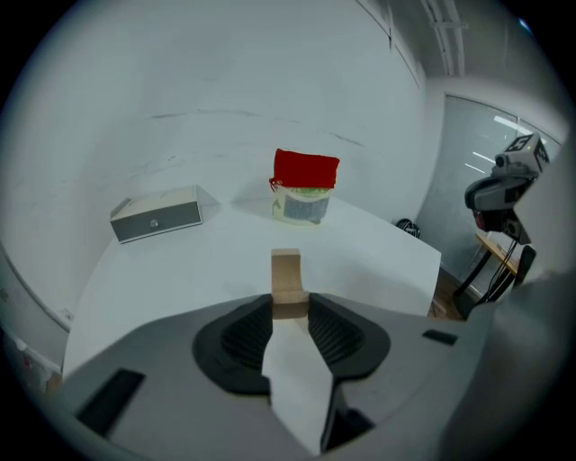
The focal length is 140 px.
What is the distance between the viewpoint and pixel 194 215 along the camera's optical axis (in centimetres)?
30.5

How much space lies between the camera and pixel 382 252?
30.0 centimetres

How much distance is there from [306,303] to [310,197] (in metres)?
0.272

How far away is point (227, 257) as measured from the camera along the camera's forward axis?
0.791 ft

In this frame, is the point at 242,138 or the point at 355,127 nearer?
the point at 242,138

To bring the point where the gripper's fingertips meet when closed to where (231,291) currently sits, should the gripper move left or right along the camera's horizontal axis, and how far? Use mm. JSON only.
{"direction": "left", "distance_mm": 96}

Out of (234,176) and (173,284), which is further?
(234,176)

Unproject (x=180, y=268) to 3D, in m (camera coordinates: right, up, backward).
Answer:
(-0.198, -0.070, -0.199)

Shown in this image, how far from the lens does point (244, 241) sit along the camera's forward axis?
29.0cm

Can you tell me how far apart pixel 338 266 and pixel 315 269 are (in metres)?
0.050

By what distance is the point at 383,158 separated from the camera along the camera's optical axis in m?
0.922

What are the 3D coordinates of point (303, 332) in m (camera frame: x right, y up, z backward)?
(0.016, -0.125, -0.140)

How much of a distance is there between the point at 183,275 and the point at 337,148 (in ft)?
2.628

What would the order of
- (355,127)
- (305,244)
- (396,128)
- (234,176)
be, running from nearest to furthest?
(305,244), (234,176), (355,127), (396,128)

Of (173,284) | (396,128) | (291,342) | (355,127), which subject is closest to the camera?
(291,342)

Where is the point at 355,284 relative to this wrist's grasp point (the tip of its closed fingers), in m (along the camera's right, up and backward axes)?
(0.105, -0.043, -0.103)

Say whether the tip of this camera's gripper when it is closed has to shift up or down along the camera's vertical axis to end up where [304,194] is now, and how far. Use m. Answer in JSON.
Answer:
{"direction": "up", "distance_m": 0.141}

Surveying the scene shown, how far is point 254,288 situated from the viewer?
0.194 metres

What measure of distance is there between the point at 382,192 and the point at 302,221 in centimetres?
121.4

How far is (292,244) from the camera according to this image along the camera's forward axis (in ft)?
0.983

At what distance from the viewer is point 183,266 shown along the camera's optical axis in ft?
0.667

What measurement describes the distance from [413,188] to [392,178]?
96.4 cm

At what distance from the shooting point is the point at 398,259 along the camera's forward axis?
0.911ft

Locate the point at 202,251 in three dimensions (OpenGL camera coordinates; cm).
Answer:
(-17.8, -4.5, -24.5)

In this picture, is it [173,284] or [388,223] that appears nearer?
[173,284]

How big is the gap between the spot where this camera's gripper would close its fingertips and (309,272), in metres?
0.128

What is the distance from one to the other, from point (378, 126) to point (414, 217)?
1.831 meters
